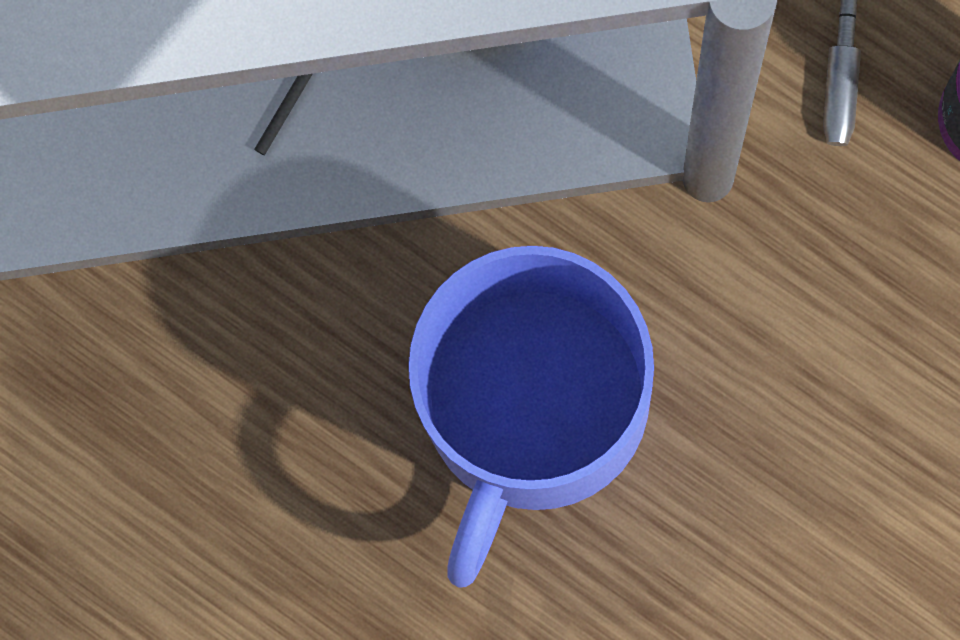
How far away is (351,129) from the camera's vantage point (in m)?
1.161

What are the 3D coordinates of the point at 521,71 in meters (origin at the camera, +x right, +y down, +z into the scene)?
(0.016, -0.095, 1.161)

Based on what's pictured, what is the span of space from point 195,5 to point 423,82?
10.83 inches

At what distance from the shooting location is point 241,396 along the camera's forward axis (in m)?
1.166

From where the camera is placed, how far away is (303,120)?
1162 mm

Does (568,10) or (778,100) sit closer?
(568,10)

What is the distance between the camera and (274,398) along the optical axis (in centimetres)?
116.5

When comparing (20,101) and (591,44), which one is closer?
(20,101)

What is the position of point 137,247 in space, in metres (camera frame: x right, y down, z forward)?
(-0.130, -0.028, 1.157)

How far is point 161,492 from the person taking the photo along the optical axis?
1.162 metres

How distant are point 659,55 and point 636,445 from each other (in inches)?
5.89

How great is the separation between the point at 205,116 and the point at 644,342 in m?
0.207

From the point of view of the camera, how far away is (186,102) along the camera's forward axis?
3.820ft

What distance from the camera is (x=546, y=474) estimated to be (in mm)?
1153

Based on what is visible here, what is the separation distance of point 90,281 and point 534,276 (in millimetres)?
178

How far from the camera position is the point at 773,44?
1.176 meters

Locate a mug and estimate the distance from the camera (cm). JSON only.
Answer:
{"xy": [529, 386], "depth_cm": 115.8}
